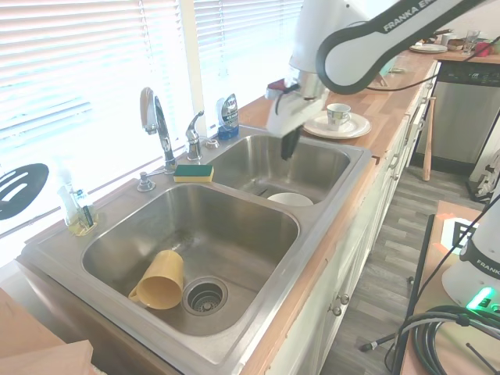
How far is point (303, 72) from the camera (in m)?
0.596
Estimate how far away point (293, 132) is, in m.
0.695
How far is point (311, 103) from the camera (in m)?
0.682
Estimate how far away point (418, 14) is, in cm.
42.3
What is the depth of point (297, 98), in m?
0.612
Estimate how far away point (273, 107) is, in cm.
60.8
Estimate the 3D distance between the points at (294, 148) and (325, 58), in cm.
28.1
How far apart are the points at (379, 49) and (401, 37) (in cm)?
3.2
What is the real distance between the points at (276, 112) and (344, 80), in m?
0.155
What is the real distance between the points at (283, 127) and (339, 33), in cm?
20.0
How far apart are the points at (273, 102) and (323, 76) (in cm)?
11.9
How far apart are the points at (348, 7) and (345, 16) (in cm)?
1.3
